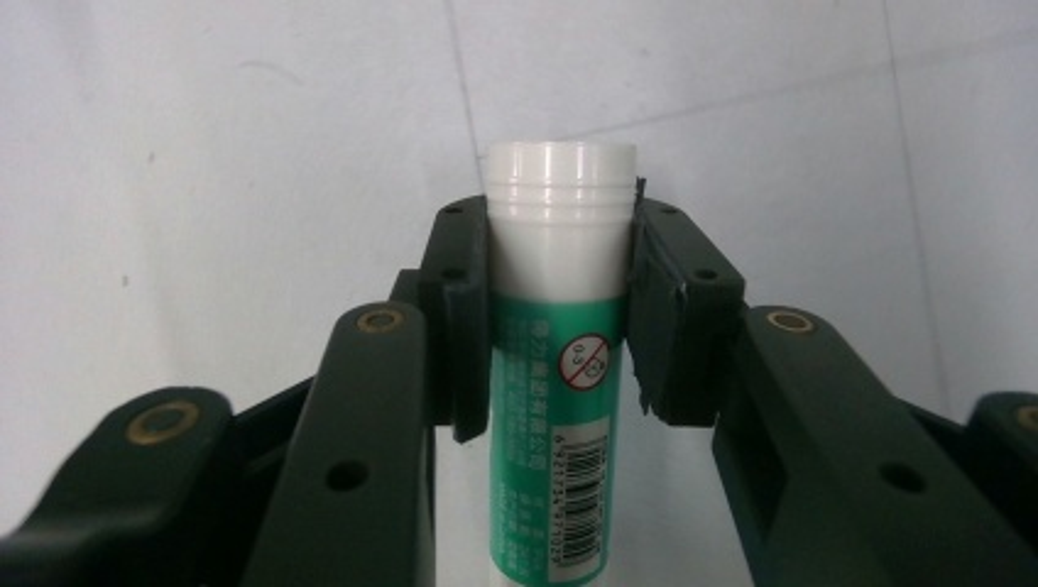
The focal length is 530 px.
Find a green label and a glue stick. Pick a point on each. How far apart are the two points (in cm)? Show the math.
Green label: pixel (556, 338), depth ≈ 9.8 cm
Glue stick: pixel (559, 184), depth ≈ 9.7 cm
Difference across the image ≈ 2.8 cm
Depth difference = 9.8 - 9.7 = 0.1 cm
Total distance = sqrt(difference across the image^2 + depth difference^2) = sqrt(2.8^2 + 0.1^2) = 2.8 cm
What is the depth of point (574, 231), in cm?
9.7
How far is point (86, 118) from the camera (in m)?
0.151
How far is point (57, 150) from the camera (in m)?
0.154
